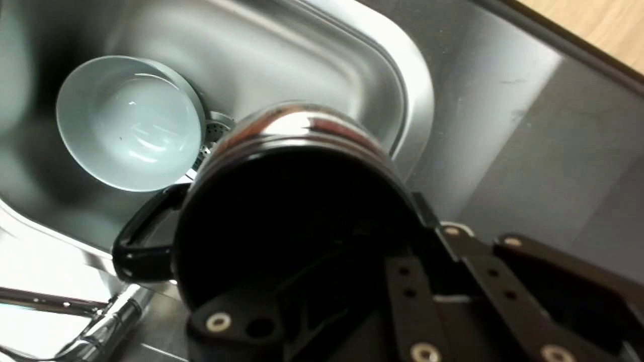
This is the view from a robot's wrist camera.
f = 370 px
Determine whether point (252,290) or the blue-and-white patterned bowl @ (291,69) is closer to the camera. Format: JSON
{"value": null}
Roughly how far is point (129,165) from point (136,117) in the actual scene (cm)? Format: JSON
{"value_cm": 7.0}
Of point (590,34) and point (606,156), which has the smaller depth? Format: JSON
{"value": "point (590,34)"}
Where in the image do you see a handle, and how far from the camera (in cm)? Format: JSON
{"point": [143, 261], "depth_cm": 14.4}
what depth is the pale bowl at
Answer in cm. Format: JSON
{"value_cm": 52.7}
